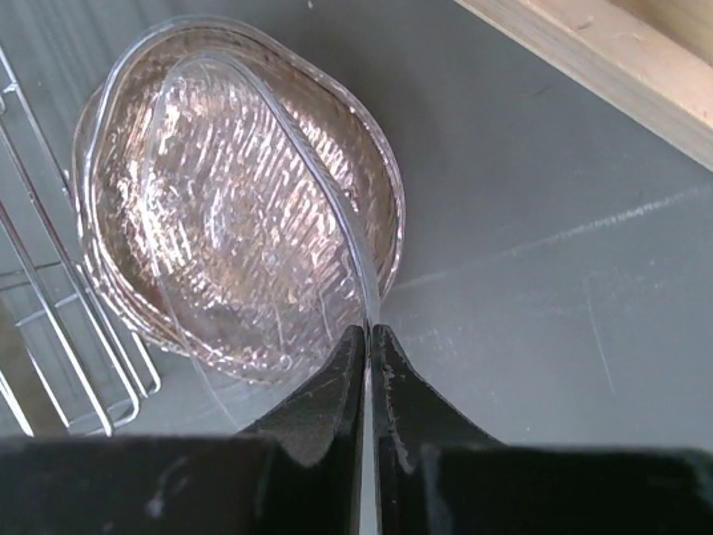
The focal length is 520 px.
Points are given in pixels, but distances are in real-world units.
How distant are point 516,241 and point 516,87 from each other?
0.233ft

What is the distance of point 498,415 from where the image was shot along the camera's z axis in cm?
26.2

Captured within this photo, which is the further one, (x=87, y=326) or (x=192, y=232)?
(x=87, y=326)

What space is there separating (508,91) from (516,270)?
0.084 m

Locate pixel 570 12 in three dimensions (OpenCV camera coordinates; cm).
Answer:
(7.5, -8.9, 17.7)

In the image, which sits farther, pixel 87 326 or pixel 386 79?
pixel 87 326

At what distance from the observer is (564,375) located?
25.0 cm

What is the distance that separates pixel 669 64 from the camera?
17.2 cm

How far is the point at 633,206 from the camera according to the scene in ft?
0.753

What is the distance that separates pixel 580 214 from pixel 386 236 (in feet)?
0.307

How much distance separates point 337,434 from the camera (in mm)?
75

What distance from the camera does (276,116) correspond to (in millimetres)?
192

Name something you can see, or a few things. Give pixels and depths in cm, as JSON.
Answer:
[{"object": "top plate", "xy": [224, 194], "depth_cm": 20.7}]

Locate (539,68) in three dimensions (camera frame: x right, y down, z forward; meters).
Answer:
(0.083, -0.090, 0.230)

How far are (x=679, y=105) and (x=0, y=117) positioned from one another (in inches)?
13.59

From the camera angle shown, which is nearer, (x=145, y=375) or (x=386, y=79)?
(x=386, y=79)

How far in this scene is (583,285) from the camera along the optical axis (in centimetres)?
24.1

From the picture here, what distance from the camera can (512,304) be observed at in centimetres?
25.1
